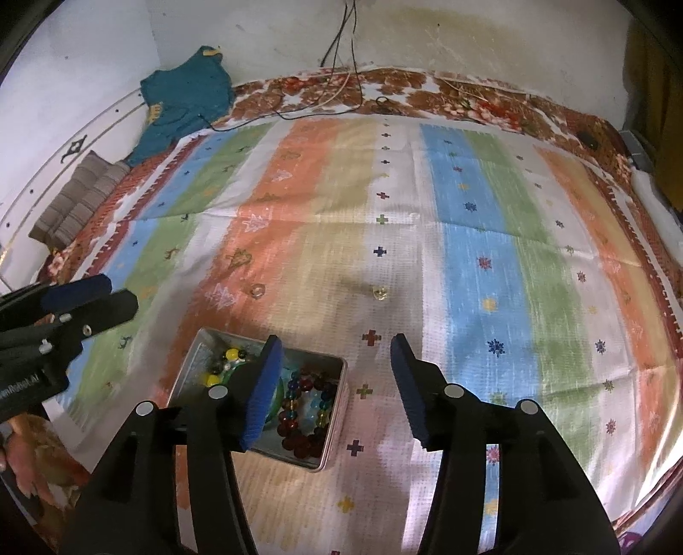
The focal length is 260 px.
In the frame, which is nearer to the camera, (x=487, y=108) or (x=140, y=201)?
(x=140, y=201)

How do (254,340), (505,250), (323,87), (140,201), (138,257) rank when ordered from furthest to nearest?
(323,87), (140,201), (138,257), (505,250), (254,340)

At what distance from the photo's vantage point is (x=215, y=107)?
2.341ft

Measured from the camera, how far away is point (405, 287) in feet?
0.98

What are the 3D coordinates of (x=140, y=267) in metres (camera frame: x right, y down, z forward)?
(-0.347, -0.020, 0.359)

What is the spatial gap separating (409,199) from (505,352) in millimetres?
264

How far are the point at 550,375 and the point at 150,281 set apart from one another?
56.4cm

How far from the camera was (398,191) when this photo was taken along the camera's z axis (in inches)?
15.77

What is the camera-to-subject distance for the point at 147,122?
67.9 centimetres

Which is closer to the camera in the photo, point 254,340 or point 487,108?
point 254,340

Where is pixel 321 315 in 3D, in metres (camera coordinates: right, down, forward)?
(-0.021, 0.041, 0.292)

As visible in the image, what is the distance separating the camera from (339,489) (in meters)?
0.18

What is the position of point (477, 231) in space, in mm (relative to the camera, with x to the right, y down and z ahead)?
(198, -69, 340)

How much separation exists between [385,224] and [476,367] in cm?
22.1

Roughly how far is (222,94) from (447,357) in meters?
1.07

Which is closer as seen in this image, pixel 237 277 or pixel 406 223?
pixel 237 277

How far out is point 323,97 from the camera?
0.69 meters

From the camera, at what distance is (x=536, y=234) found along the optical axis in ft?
1.10

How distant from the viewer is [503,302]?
0.911ft

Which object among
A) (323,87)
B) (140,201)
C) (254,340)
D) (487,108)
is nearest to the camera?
(254,340)

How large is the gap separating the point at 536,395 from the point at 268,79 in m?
1.21

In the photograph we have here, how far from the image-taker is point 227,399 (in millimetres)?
73

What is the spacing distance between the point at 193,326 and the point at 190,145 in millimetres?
637
